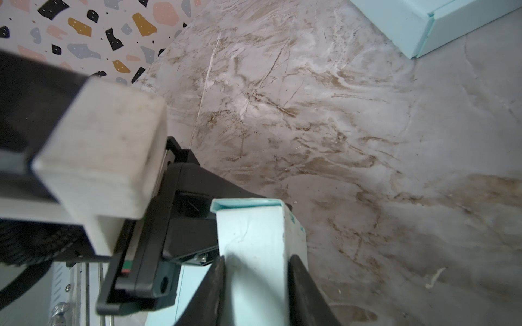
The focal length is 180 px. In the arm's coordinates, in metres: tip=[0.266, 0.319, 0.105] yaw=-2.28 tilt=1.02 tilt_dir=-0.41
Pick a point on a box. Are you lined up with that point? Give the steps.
Box: at (248, 225)
Going straight down, the gripper lands at: (254, 265)
Offset right in the picture ≈ 0.003 m
Offset up in the picture ≈ 0.017 m
Picture right, in the arm's axes = (cos(yaw), sin(yaw)) = (cos(-2.28), sin(-2.28)) = (-0.651, -0.759)
Picture up, in the arm's axes = (-sin(yaw), cos(yaw)) = (0.759, -0.651)
Move = offset right × picture right + offset up × picture up = 0.003 × (-0.651, -0.759) + 0.017 × (0.759, -0.651) = (0.011, -0.013) m
Goal = tip + move = (0.266, 0.319) + (0.011, -0.013) = (0.277, 0.306) m
Distance to move = √(0.011² + (-0.013)²) = 0.017 m
Lined up (within 0.02 m)? 0.017 < 0.02, so yes
